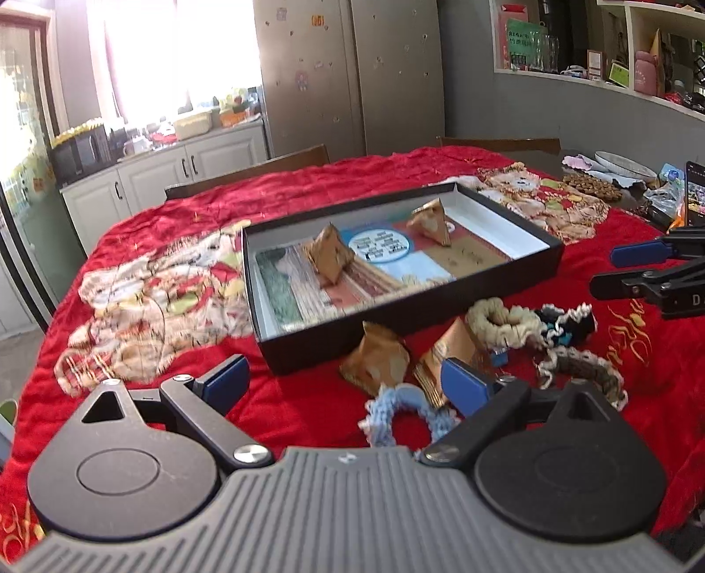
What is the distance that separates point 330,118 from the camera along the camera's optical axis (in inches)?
55.46

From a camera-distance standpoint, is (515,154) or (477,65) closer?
(515,154)

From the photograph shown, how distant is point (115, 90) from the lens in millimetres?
1559

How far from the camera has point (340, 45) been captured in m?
1.229

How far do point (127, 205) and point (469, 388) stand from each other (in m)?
2.083

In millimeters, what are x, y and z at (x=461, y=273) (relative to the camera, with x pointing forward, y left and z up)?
(331, -119, 7)

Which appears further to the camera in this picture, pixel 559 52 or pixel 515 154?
pixel 559 52

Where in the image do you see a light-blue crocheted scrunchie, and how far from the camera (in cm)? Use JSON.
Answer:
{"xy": [402, 404], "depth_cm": 20.3}

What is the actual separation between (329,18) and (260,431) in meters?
1.593

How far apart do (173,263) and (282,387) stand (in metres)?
0.294

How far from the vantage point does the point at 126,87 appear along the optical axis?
1592mm

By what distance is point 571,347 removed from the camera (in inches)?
9.17

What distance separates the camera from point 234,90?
167.5cm

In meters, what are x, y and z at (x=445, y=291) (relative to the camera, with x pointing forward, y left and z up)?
(0.266, -0.081, -0.009)

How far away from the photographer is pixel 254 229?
15.92 inches

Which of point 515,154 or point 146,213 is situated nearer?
point 146,213

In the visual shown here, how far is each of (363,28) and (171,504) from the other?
1.683m

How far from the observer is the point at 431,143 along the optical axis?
1604mm
